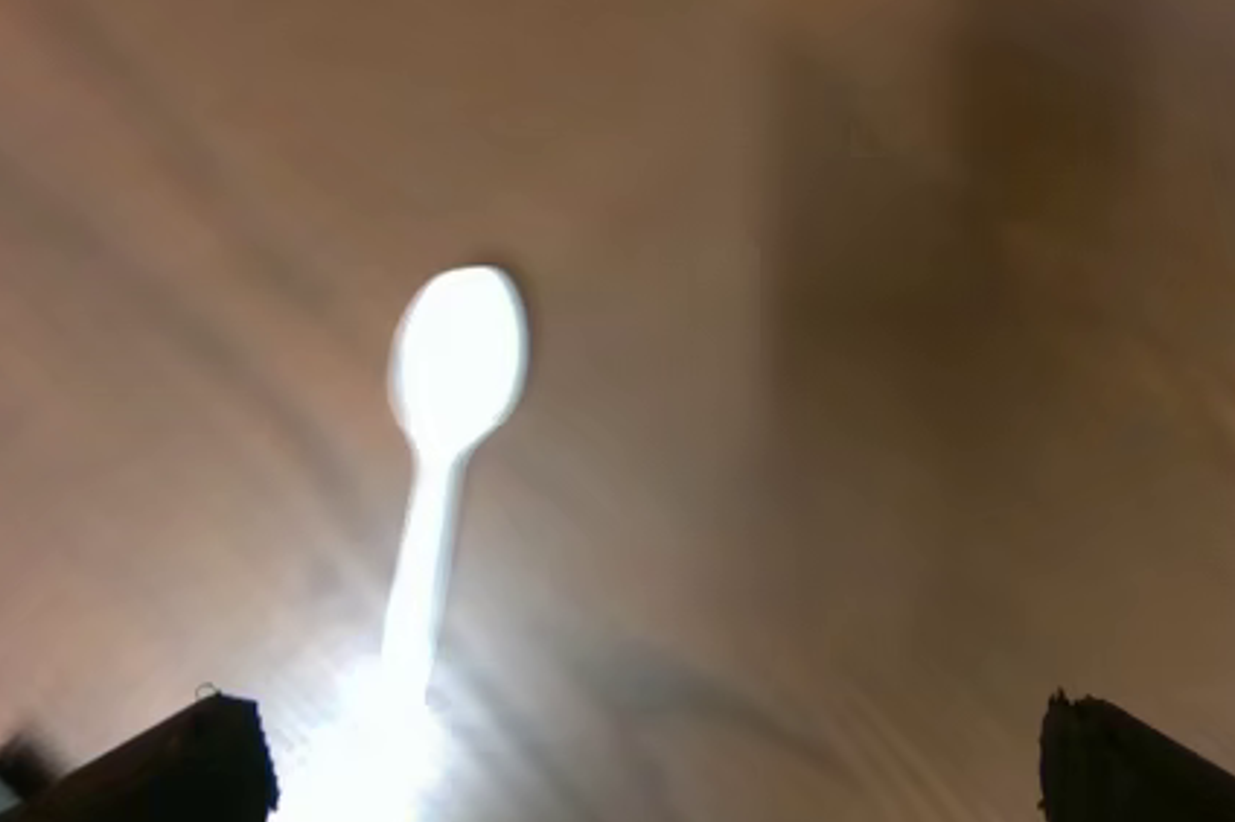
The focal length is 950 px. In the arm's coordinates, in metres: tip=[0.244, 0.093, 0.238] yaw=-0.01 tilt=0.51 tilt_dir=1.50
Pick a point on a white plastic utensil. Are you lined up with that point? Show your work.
White plastic utensil: at (458, 345)
Going straight down, the gripper lands at: (617, 542)
Offset right in the picture ≈ -0.058 m
Offset up in the picture ≈ 0.070 m
Picture right, in the arm's axes = (cos(yaw), sin(yaw)) = (cos(-0.01), sin(-0.01)) = (1.000, -0.010)
Picture up, in the arm's axes = (-sin(yaw), cos(yaw)) = (0.010, 1.000)
Move = offset right × picture right + offset up × picture up = -0.058 × (1.000, -0.010) + 0.070 × (0.010, 1.000) = (-0.057, 0.071) m
New position = tip + move = (0.244, 0.093) + (-0.057, 0.071) = (0.187, 0.164) m
Distance to move = √((-0.057)² + 0.071²) = 0.091 m
Lined up (within 0.02 m)? 0.091 ≥ 0.02, so no
